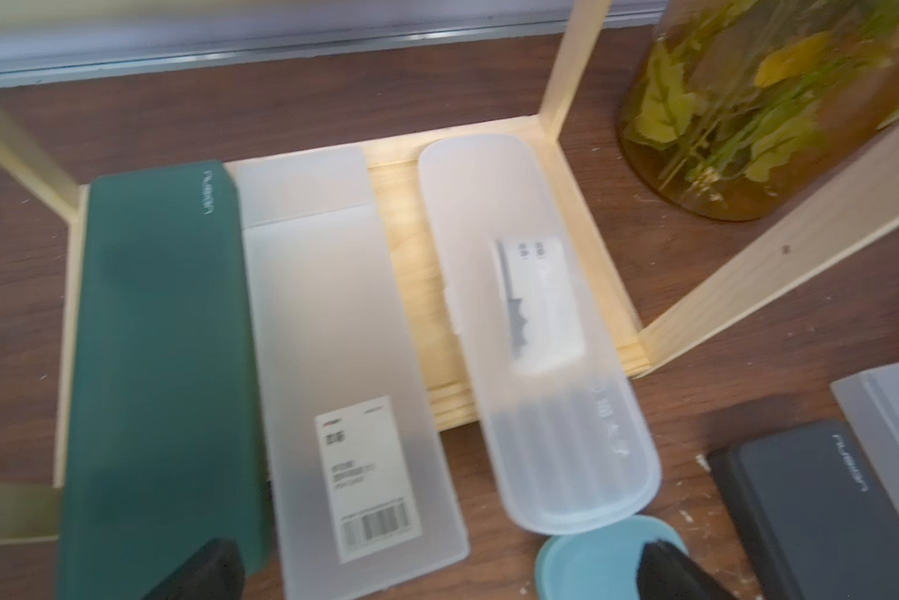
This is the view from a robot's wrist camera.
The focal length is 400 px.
> in this photo, which way does the black case at [852, 592] have to slide to end up at the barcode label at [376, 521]: right or left?
Left.
> The barcode label is the destination. Which way should the dark green case at [167, 481] be pushed: left or right?
Right.
> In this gripper camera view, is the barcode label narrow enough to fit between fingers that open to 60 millimetres? Yes or no?
Yes.
> In image coordinates, must the black case at [852, 592] move up or down to reach the dark green case at [167, 481]?
Up.
